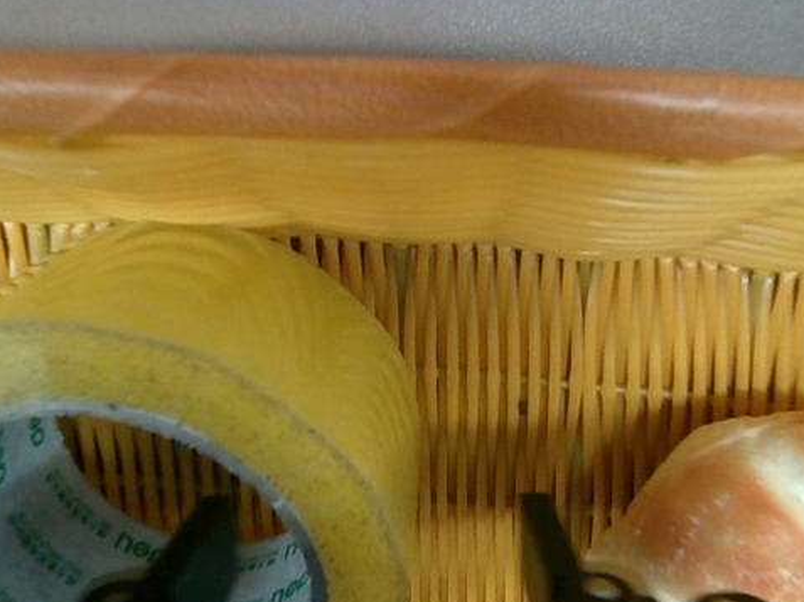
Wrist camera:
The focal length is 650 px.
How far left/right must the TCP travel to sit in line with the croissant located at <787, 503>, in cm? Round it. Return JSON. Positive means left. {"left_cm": -9}
